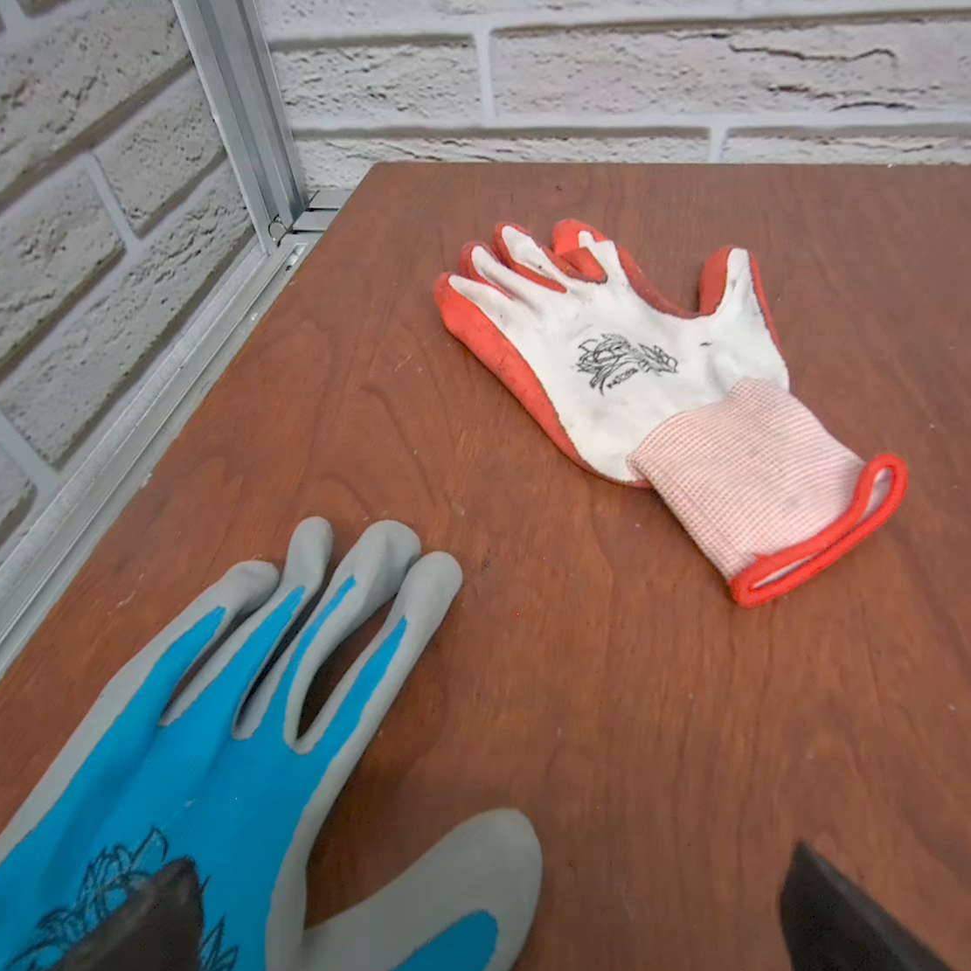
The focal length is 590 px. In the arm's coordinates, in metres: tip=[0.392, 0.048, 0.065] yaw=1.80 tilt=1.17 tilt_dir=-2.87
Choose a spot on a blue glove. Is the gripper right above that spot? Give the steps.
Blue glove: pixel (204, 780)
Spot straight below the gripper: (510, 934)
Error right in the image ~ -0.076 m
Error up in the image ~ 0.032 m
Image right, in the arm's axes = (cos(yaw), sin(yaw)) = (cos(1.80), sin(1.80)) = (-0.227, 0.974)
Image up, in the arm's axes = (-sin(yaw), cos(yaw)) = (-0.974, -0.227)
Move = error right * image right + error up * image up = -0.076 * (-0.227, 0.974) + 0.032 * (-0.974, -0.227) = (-0.014, -0.081) m
New position = tip + move = (0.392, 0.048) + (-0.014, -0.081) = (0.378, -0.033) m
Distance to move = sqrt((-0.014)**2 + (-0.081)**2) = 0.082 m
Lined up (within 0.02 m)? 0.082 >= 0.02, so no
